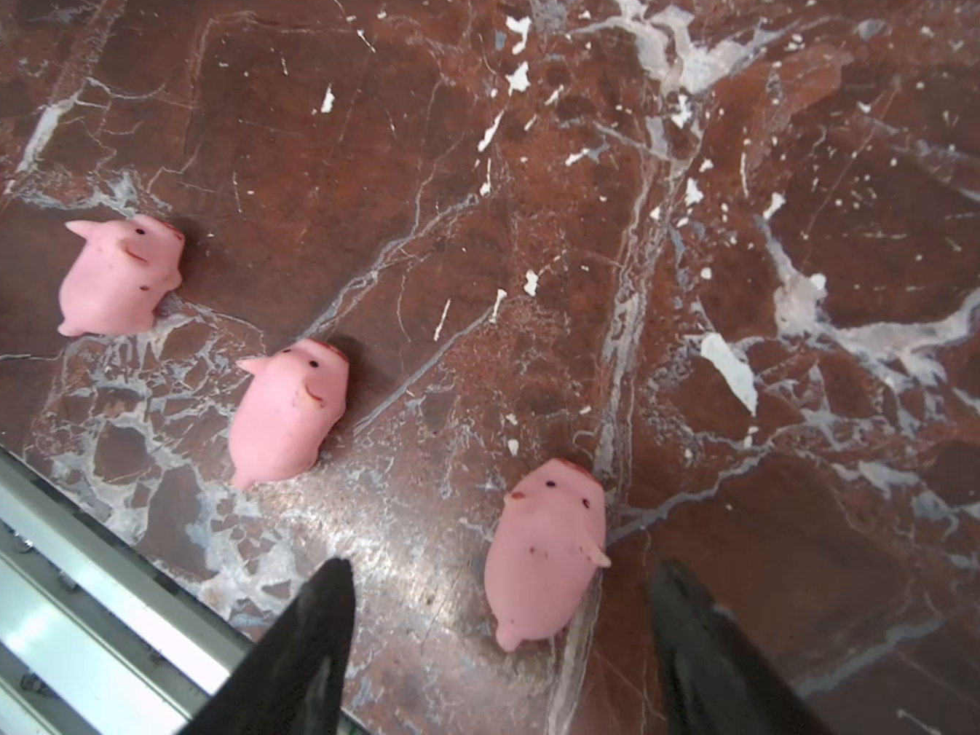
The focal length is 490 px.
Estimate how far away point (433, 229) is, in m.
0.19
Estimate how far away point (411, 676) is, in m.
0.16
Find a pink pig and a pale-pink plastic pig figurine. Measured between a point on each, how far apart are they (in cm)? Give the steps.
Pink pig: pixel (293, 399), depth ≈ 16.0 cm
Pale-pink plastic pig figurine: pixel (545, 557), depth ≈ 14.1 cm
Gap in the image plane ≈ 8.9 cm
Depth gap = 16.0 - 14.1 = 1.9 cm
Distance = √(gap in the image plane² + depth gap²) = √(8.9² + 1.9²) = 9.1 cm
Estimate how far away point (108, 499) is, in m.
0.19
